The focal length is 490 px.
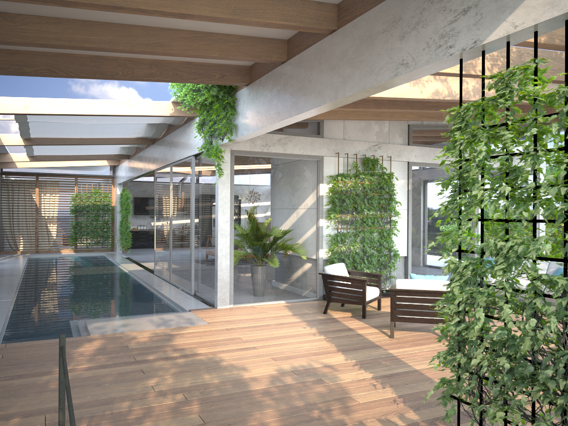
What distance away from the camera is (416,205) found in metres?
10.1

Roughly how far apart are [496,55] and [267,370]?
459cm

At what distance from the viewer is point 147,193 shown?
22.6m

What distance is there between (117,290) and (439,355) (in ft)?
27.7

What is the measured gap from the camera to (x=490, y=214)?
316 cm

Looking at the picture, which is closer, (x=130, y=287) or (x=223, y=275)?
(x=223, y=275)

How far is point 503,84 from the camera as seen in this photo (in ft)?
10.3

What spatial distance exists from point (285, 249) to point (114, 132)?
18.0 ft

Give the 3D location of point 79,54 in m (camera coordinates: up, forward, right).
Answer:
(1.94, 5.99, -2.49)

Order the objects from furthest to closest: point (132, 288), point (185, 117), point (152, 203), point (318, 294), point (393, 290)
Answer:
point (152, 203) → point (132, 288) → point (185, 117) → point (318, 294) → point (393, 290)

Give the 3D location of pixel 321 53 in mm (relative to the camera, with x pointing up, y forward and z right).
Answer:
(1664, 5133, 391)

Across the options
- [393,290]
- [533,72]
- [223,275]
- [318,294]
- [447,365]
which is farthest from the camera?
[318,294]

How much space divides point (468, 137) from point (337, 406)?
236cm

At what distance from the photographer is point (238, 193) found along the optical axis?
27.5ft

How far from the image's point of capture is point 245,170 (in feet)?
27.7

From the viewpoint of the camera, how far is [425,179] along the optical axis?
10.2 m

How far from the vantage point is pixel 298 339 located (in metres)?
6.18

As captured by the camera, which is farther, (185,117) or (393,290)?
(185,117)

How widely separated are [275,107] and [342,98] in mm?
1540

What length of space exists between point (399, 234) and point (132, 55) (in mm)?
6099

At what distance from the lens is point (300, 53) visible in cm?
556

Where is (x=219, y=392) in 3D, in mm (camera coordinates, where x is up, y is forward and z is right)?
(-1584, 4329, -569)

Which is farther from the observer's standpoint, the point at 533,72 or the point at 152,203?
the point at 152,203
